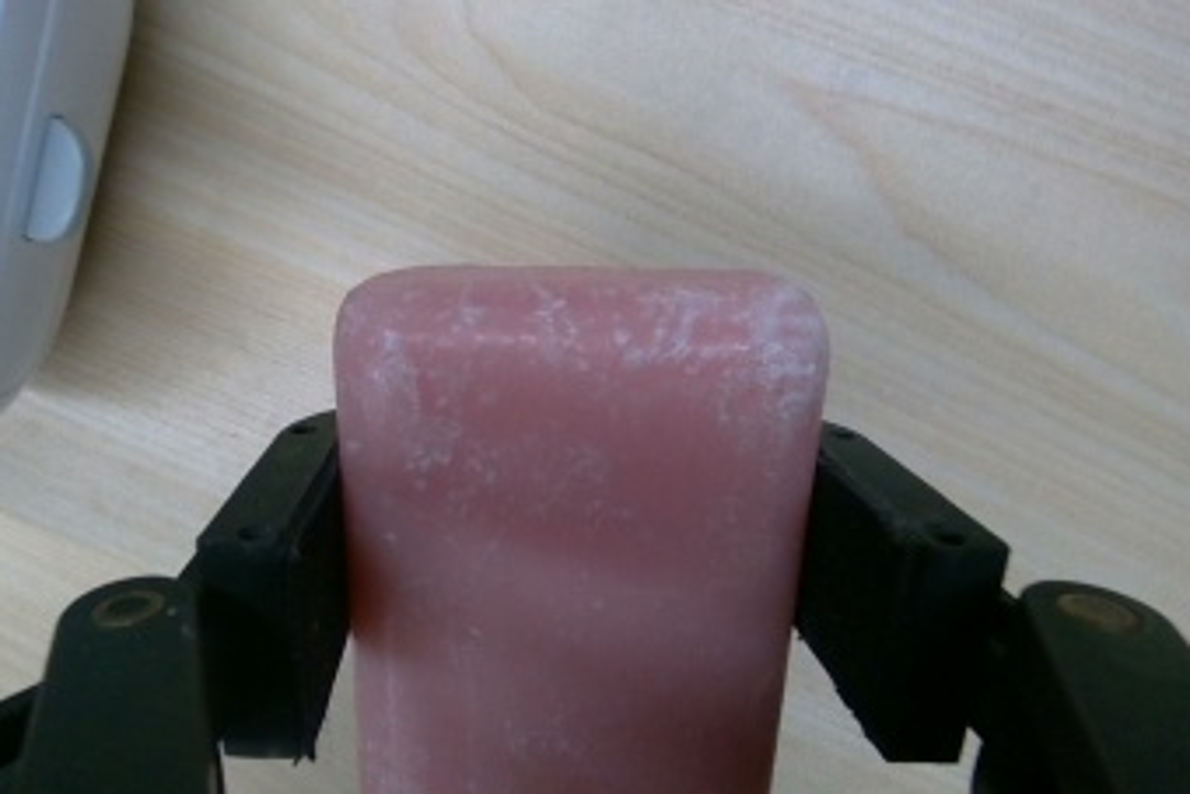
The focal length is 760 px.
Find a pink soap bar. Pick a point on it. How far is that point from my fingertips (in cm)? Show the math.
Where the fingertips would meet: at (559, 463), depth ≈ 11.2 cm
Pink soap bar: at (579, 407), depth ≈ 7.0 cm
Ahead = object depth − fingertip depth = 7.0 − 11.2 = -4.2 cm
Right of the fingertips ≈ -0.2 cm
Down from the fingertips ≈ -0.8 cm
Distance = √(ahead² + right² + down²) = √((-4.2)² + (-0.2)² + (-0.8)²) = 4.3 cm
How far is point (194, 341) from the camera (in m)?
0.171
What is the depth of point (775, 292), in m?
0.070
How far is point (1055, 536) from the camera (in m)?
0.156
